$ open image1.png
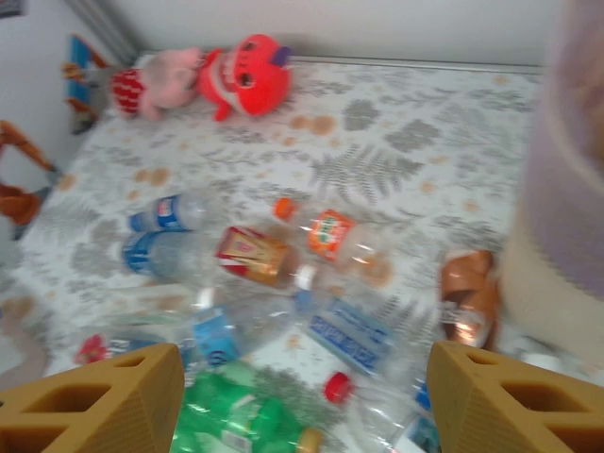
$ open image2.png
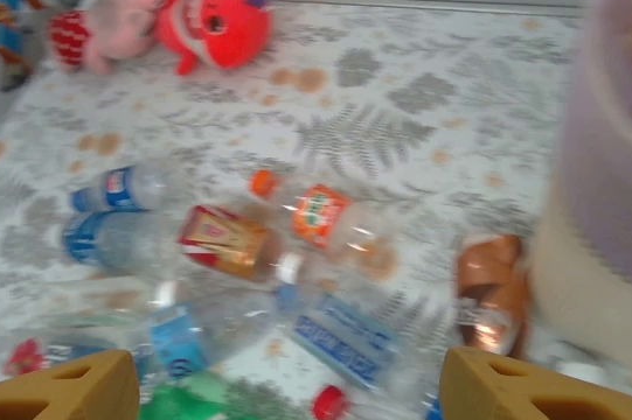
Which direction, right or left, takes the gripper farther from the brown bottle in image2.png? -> Left.
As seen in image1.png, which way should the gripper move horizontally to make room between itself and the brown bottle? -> Left.
